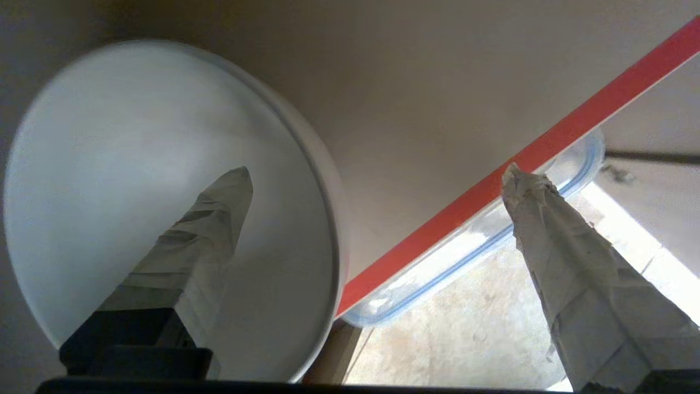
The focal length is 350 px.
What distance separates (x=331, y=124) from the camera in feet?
0.449

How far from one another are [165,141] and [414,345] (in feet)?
2.122

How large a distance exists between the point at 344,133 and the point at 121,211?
0.087 m

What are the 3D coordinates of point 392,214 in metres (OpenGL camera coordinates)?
(0.016, -0.007, -0.142)

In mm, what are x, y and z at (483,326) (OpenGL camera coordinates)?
(236, -233, -635)

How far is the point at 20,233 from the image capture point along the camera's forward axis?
0.115 meters

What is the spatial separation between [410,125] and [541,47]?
0.050 metres

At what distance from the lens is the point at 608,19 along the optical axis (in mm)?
113

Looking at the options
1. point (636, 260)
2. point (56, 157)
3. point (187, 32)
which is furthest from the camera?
point (636, 260)

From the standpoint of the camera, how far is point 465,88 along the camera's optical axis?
0.125m

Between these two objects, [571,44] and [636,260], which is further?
[636,260]

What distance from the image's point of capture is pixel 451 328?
25.55 inches

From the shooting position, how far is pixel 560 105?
0.123 metres

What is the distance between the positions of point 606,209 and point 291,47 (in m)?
0.597

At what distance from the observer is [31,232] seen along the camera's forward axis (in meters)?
0.116

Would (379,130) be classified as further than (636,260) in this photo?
No

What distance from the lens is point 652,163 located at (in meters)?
0.281

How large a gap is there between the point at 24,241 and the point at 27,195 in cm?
1.5

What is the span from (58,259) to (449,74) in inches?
5.93

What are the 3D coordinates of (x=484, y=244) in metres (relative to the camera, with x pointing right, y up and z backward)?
(0.119, -0.042, -0.317)

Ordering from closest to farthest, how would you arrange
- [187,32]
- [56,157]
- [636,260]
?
1. [56,157]
2. [187,32]
3. [636,260]

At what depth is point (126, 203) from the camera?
0.417 feet
